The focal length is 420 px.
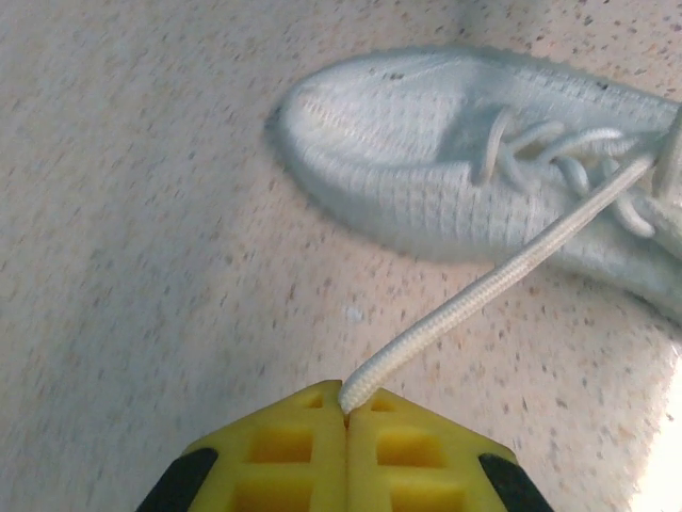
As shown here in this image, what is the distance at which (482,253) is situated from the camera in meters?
0.161

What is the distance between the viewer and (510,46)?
0.192 meters

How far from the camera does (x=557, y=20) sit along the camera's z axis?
0.617ft

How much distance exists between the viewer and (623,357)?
6.54 inches

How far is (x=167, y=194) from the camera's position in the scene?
22.7 cm

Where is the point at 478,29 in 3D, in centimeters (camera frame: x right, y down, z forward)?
(6.6, -10.8, 19.6)

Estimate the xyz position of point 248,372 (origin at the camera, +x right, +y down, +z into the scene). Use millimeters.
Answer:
(-45, 58, 204)

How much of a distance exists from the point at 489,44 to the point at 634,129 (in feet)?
0.269

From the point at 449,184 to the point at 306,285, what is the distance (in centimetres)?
8.7

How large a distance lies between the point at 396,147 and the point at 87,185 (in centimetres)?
18.5

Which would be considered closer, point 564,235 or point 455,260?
point 564,235

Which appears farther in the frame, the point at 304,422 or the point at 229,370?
the point at 229,370

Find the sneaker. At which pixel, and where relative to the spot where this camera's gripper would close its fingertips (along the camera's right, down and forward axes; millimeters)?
(406, 159), offset (26, -73, 77)

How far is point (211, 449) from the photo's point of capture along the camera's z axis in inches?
2.54

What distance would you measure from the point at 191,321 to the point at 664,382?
212 mm

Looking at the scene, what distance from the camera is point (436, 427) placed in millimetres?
71

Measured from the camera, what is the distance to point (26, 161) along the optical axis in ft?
0.835

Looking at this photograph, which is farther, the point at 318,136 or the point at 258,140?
the point at 258,140
